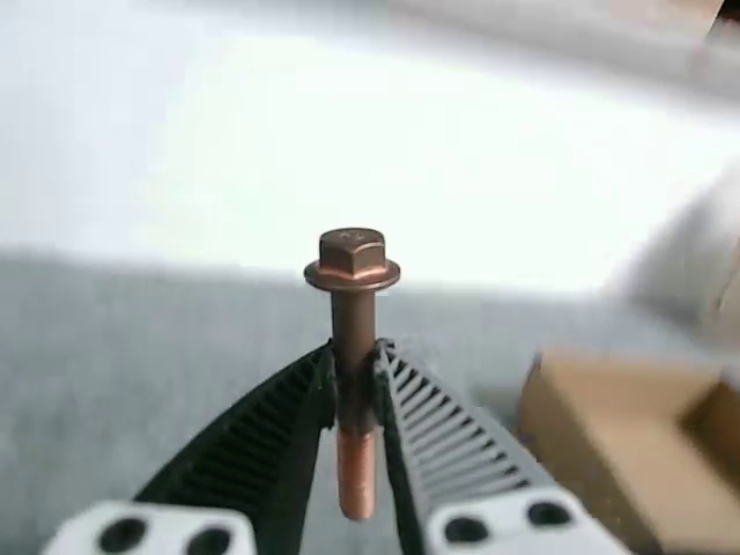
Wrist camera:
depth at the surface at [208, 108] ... 16 in
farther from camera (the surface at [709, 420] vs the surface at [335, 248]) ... the surface at [709, 420]
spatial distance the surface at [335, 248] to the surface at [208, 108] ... 13 in
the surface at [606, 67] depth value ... 18 in
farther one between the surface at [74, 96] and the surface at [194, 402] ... the surface at [74, 96]
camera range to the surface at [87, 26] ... 14 in
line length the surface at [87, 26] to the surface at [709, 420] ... 20 in
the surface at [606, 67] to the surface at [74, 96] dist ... 17 in
